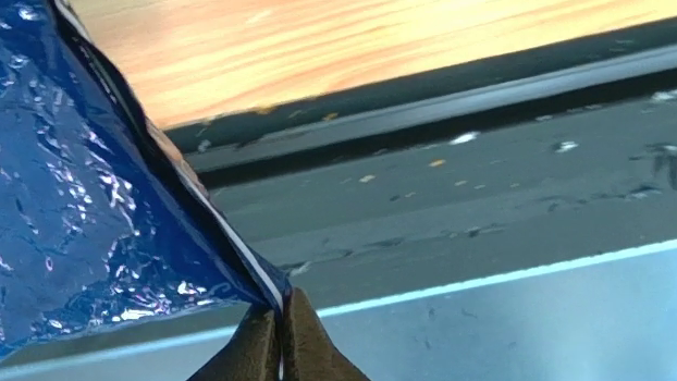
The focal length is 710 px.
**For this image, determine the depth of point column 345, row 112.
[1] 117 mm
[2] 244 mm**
2

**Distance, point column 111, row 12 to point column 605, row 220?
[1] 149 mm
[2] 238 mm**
2

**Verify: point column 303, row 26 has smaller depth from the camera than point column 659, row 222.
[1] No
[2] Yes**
2

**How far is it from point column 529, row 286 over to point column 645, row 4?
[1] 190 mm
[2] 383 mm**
1

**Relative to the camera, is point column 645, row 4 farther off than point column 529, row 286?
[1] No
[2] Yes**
1

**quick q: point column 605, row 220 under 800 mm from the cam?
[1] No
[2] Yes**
2

